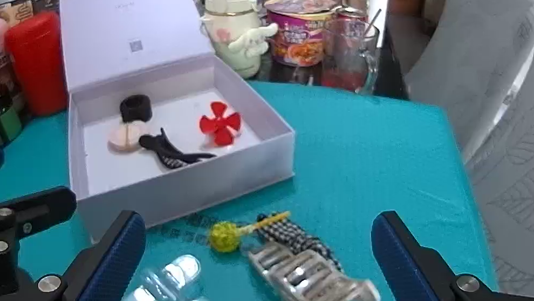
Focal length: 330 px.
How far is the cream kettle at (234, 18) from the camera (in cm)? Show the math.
Actual size ≈ 8.8 cm
Edges: (208, 35), (257, 5)
Size in the image = √((257 − 208)² + (35 − 5)²) = 57 px
Depth = focal length × actual size / size in the image = 330 × 8.8 / 57 = 50.9 cm
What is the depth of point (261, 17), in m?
0.545
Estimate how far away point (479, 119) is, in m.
0.593
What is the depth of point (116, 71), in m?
0.430
